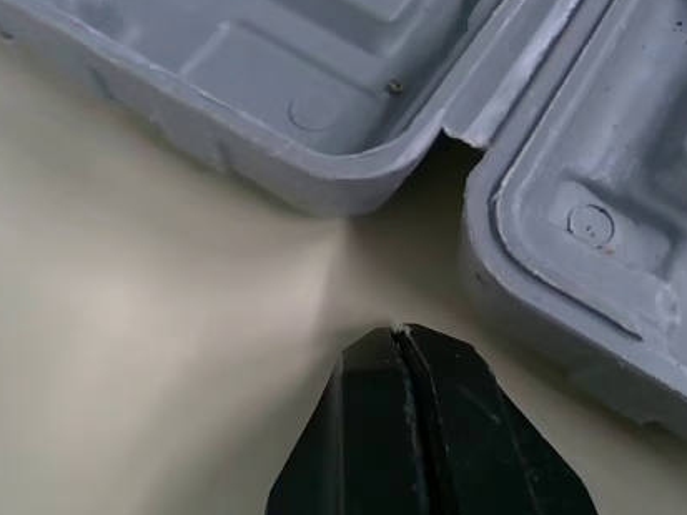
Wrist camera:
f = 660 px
**Please report the distance between the lens and the point at column 479, row 15. Tell me briefly.**
4 inches from the camera.

**the camera and the point at column 589, row 402 more than 8 inches apart? Yes or no?**
no

**What is the distance between the camera and the point at column 202, row 281? Tell me briefly.**
About 4 inches from the camera.

**Has the point at column 120, row 351 got more than 6 inches of space between it and the camera? Yes or no?**
no

**Let me know the depth of the point at column 0, row 467. Tell me briefly.**
4 inches or so.

**Let me know whether the point at column 393, row 301 is farther from the camera than 2.1 inches. Yes or no?**
yes

